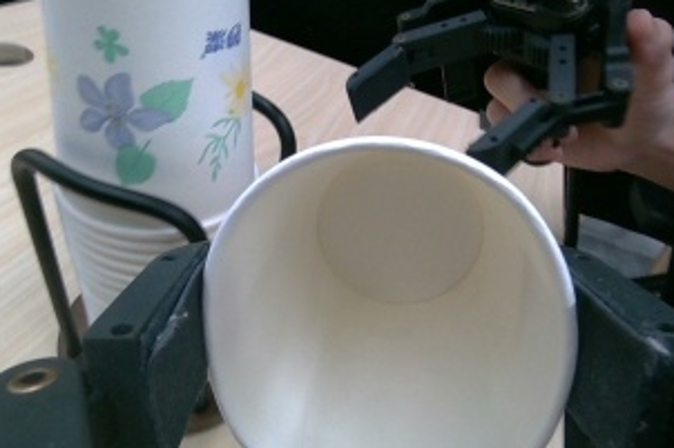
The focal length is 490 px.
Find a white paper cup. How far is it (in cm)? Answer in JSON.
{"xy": [391, 317], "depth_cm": 13.4}
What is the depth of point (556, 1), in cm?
23.0
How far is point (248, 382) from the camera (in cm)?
9.4
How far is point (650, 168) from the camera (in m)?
0.32
